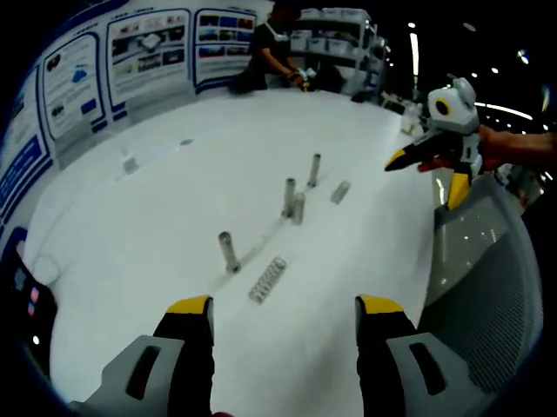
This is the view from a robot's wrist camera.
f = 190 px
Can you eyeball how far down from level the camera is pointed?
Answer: 44 degrees.
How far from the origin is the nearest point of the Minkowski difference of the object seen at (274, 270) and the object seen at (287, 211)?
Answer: 66 millimeters.
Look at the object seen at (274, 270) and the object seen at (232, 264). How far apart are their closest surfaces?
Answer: 24 millimeters.
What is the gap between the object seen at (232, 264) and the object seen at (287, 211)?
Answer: 93 millimeters.
